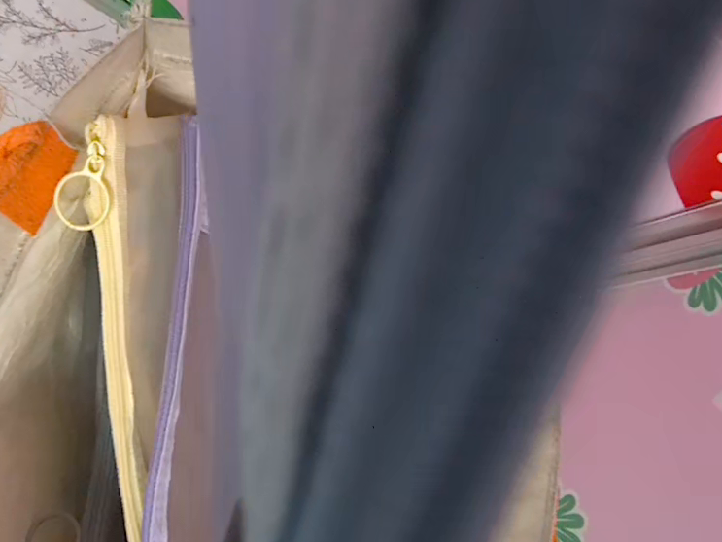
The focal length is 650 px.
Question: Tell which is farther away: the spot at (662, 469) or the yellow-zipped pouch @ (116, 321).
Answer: The spot at (662, 469)

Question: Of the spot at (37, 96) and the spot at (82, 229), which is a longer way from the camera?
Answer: The spot at (37, 96)

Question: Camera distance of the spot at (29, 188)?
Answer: 25.0 centimeters

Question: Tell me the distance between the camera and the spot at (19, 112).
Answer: 43.2 centimeters

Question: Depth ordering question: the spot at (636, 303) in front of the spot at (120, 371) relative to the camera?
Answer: No

